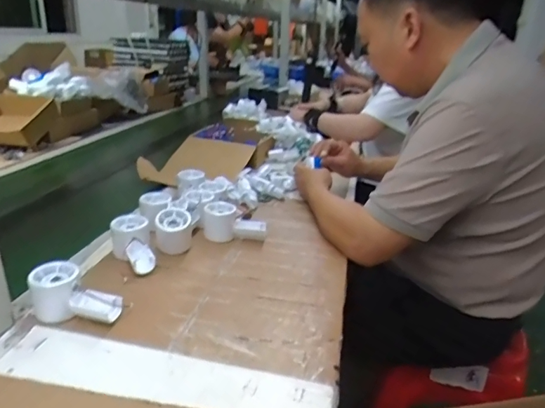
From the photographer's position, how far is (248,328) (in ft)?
1.81

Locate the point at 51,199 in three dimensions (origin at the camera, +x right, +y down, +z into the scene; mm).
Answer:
(-721, -15, 1407)

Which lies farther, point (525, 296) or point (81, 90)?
point (81, 90)

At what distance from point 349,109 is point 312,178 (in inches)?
33.14

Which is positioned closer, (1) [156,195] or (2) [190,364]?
(2) [190,364]

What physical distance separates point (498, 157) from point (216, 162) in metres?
0.65

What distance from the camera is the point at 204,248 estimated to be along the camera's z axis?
76.5cm

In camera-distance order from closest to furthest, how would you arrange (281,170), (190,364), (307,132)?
1. (190,364)
2. (281,170)
3. (307,132)

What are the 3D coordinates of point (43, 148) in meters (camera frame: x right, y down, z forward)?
(-0.710, -0.171, 1.335)

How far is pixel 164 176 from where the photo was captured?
1.07 m

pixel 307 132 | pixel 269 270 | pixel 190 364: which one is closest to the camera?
pixel 190 364

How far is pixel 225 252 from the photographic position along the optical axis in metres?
0.76

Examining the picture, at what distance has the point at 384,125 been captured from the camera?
1320 mm

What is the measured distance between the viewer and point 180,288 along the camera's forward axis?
63.2 cm

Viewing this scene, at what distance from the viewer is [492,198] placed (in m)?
0.67

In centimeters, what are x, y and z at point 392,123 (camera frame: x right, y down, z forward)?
(35.5, -24.0, 127.6)

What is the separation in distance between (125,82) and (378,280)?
1.23 m

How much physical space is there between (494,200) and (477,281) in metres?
0.16

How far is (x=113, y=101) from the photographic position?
168.1 centimetres

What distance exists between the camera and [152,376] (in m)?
0.48

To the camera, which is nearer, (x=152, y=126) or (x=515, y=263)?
(x=515, y=263)

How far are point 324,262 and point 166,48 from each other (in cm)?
183.4

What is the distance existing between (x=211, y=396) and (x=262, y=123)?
3.564 feet
